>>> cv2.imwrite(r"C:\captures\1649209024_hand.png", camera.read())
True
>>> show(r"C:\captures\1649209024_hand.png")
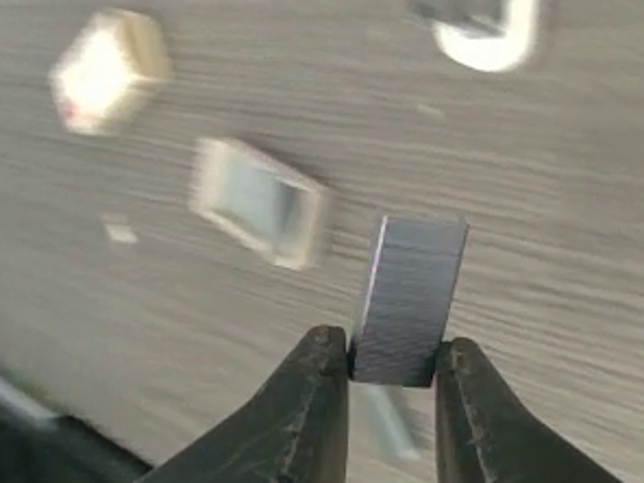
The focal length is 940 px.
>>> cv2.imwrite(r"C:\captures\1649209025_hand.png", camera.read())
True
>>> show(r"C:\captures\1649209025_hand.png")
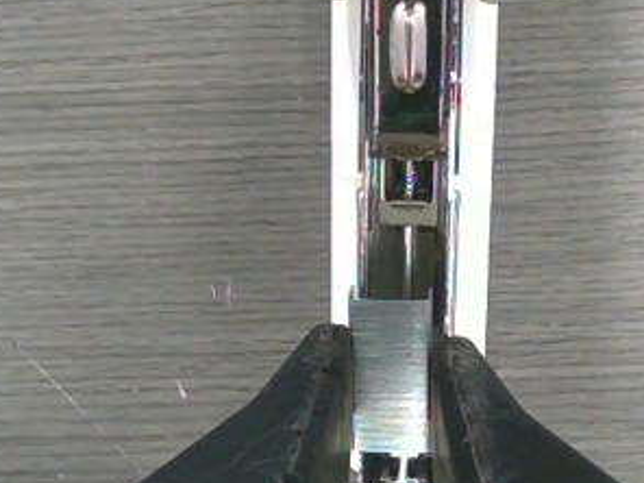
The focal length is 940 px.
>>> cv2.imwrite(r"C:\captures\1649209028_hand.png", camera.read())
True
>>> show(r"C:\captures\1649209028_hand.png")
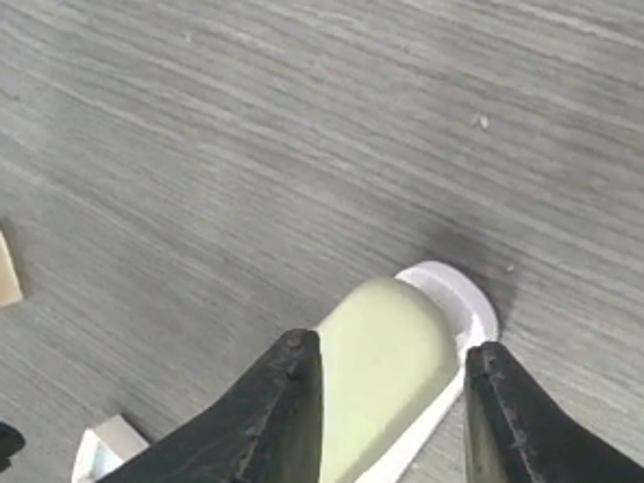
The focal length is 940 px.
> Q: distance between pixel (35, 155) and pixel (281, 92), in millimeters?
116 millimetres.
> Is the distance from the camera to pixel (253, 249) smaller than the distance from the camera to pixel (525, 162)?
No.
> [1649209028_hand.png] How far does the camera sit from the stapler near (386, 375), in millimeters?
208 millimetres.
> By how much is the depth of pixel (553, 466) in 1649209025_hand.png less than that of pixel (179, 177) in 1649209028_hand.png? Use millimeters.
197 millimetres.
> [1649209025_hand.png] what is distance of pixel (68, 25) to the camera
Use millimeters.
184 millimetres.
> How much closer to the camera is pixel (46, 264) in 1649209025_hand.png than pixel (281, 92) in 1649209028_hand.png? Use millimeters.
58 millimetres.
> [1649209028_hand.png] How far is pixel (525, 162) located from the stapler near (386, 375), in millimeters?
58 millimetres.
